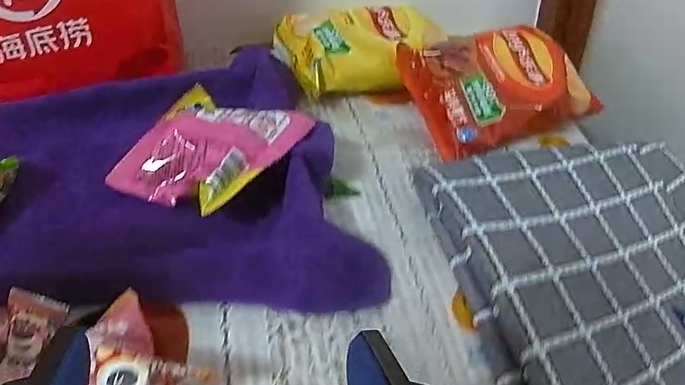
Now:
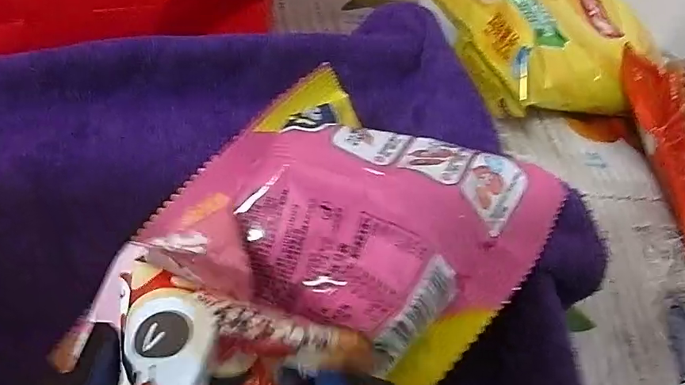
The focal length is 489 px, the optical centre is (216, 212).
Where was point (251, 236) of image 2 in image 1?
[162, 159]
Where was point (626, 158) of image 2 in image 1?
[407, 111]
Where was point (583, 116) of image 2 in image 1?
[379, 92]
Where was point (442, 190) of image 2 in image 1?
[241, 126]
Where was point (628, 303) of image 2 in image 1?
[390, 183]
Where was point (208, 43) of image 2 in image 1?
[143, 83]
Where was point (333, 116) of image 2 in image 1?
[200, 108]
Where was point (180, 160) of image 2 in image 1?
[132, 143]
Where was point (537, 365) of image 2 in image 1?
[294, 193]
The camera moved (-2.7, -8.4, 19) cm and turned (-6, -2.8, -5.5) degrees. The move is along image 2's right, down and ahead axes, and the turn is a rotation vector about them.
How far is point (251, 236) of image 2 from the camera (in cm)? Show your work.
In image 1: (162, 159)
Lens distortion: small
With the camera's turn undone = (162, 159) rotated by (6, 2.8, 5.5) degrees = (193, 103)
Disparity in y = 103 - 236 = -133 px
Pixels from centre = 103 - 212 = -109 px
Depth = (focal length * move down - pixels from centre * move ahead) / disparity = (489 * (-8.4) - (-109) * 19) / (-133) = (-4107.6 - (-2071)) / (-133) = -2036.6 / (-133) = 15.3 cm
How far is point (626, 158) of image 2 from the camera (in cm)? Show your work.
In image 1: (407, 111)
Lens distortion: too large to triangulate
Estimated depth ~ 20.4 cm
